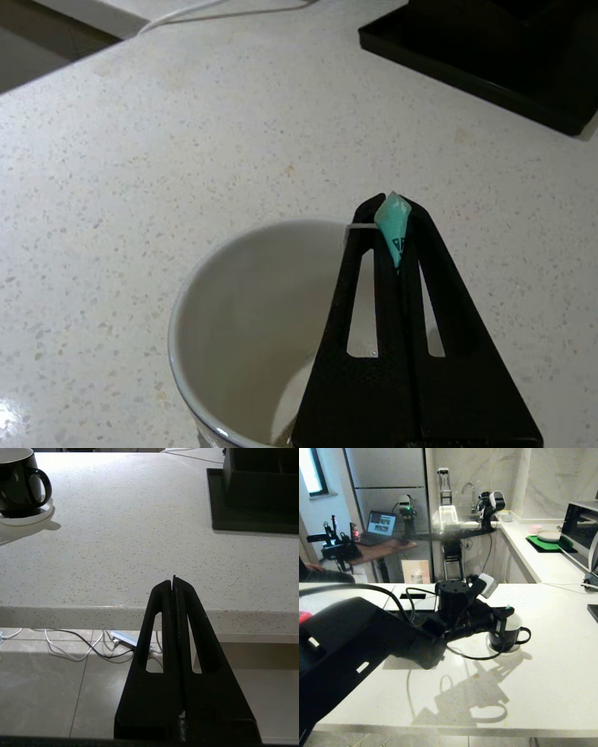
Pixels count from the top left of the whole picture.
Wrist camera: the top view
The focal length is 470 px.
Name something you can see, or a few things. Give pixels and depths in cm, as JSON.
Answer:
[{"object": "white counter", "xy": [104, 187], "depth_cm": 34.5}, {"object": "small teal tag", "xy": [392, 223], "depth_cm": 10.4}, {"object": "cup", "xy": [235, 331], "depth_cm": 18.6}]

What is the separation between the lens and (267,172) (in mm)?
358

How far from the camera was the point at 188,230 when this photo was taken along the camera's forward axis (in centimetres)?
31.8

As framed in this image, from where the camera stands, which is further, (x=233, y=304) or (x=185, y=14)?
(x=185, y=14)

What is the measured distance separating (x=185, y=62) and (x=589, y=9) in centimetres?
49.4

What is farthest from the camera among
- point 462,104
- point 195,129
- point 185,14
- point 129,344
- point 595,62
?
point 185,14

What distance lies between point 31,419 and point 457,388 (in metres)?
0.232

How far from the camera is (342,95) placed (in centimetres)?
42.8

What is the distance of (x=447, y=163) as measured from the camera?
14.40 inches

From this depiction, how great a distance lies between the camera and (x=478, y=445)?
0.063 m

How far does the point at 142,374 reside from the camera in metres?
0.249

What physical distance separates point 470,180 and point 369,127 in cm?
9.6

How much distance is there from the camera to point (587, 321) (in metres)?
0.266

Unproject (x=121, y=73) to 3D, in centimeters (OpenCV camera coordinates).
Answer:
(-15.9, -13.6, 45.0)

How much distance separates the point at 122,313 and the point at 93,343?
21mm

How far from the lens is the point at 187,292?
0.163 meters

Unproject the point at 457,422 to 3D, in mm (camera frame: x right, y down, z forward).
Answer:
(24, 30, 67)

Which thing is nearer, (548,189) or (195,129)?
(548,189)
